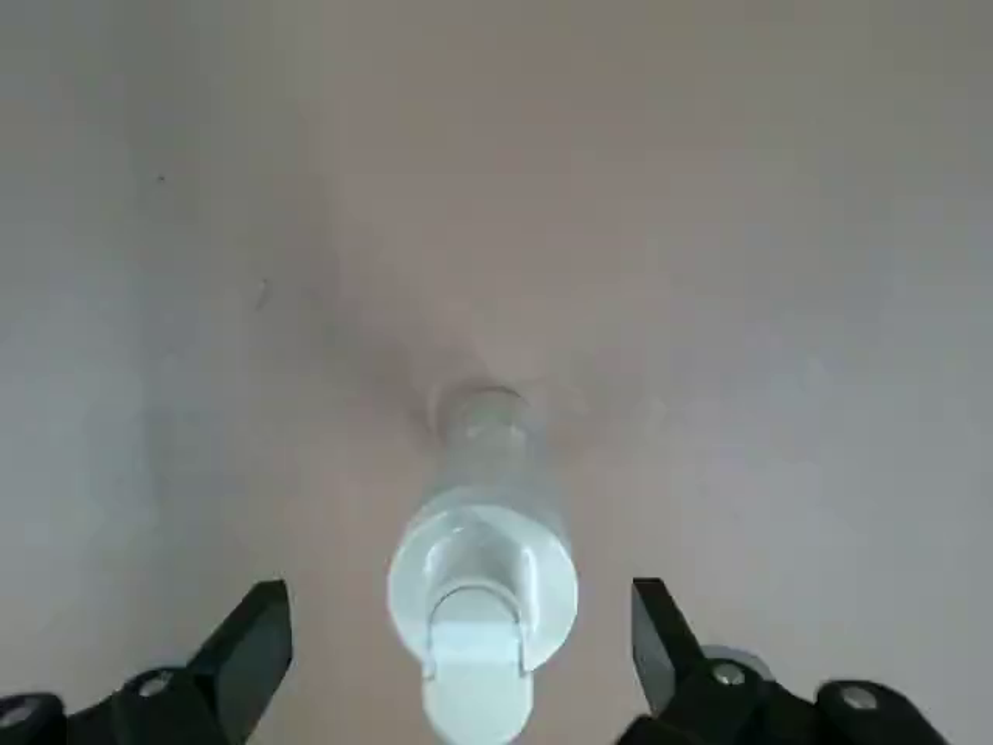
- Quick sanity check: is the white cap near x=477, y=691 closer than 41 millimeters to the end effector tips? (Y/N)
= Y
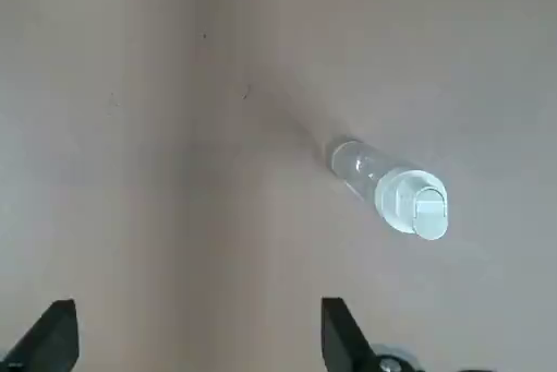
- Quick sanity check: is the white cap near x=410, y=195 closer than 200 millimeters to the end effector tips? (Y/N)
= N
